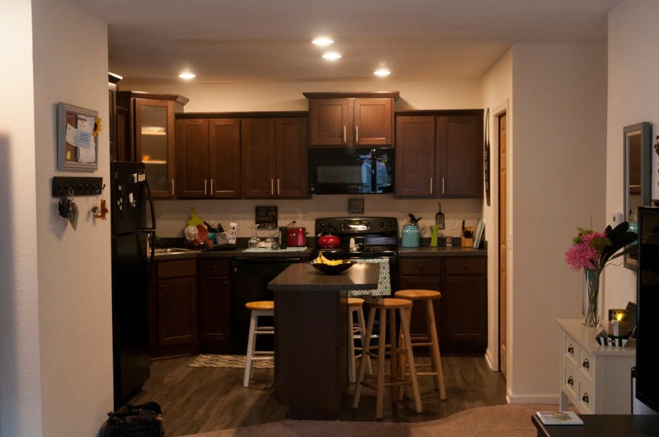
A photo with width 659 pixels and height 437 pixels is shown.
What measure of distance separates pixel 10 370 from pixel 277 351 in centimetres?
159

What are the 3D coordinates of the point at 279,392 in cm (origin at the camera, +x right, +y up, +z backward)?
(-31, -108, -466)

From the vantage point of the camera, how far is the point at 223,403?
5.34 m

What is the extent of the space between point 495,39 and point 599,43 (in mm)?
747

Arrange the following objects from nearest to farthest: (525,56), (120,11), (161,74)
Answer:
(120,11) < (525,56) < (161,74)

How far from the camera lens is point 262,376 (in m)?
6.09

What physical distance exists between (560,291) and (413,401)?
1304mm

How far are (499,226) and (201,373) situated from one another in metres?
2.74

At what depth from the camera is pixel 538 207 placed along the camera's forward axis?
5293 mm

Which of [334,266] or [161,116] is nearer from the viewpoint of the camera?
[334,266]

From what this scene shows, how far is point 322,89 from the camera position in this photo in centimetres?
724

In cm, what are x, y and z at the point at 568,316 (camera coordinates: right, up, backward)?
(169, -70, -531)

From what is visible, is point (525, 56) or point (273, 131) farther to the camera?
point (273, 131)

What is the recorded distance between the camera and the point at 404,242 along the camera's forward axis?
7121 mm

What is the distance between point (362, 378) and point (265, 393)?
2.75 feet

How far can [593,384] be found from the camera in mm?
3215

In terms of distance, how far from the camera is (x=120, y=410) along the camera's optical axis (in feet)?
15.3

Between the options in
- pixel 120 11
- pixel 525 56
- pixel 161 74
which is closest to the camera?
pixel 120 11

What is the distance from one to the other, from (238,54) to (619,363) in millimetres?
3640

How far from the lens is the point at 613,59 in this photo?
4.15 meters

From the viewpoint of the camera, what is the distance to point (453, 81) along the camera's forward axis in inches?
284

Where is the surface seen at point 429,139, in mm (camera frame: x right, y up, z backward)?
(932, 730, -6969)

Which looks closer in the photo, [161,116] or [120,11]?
[120,11]
